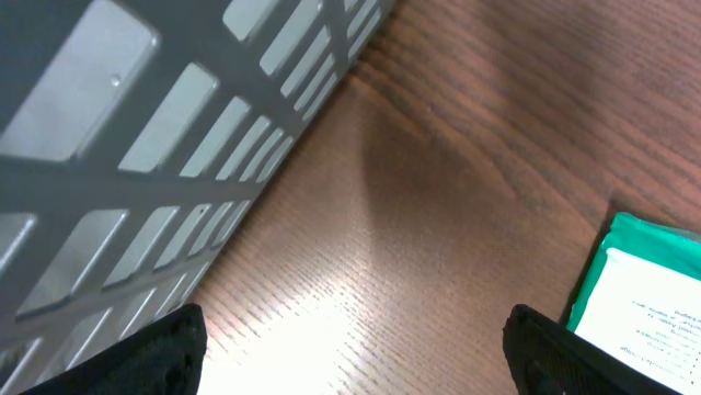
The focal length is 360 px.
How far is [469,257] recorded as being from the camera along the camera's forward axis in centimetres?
20.6

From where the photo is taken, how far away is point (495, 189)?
0.677ft

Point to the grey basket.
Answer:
(165, 144)

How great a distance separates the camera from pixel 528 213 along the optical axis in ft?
0.667

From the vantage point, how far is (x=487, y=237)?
0.673ft

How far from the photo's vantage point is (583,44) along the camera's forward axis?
0.206 m

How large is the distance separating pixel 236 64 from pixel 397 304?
0.536ft

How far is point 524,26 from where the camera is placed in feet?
0.690

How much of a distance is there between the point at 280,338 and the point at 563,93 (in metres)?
0.221

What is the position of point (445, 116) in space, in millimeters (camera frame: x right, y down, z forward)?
(55, -48, 212)

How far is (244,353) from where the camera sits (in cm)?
21.8

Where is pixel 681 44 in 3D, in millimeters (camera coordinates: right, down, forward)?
(186, -87, 200)

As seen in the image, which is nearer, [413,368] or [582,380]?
[582,380]

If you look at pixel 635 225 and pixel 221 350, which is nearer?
pixel 635 225

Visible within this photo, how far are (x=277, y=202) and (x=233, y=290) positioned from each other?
61 millimetres

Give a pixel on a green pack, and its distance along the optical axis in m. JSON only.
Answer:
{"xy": [646, 296], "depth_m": 0.182}

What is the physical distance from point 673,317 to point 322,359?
186 mm

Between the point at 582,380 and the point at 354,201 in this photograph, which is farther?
the point at 354,201

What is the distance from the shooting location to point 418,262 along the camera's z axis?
0.209 m
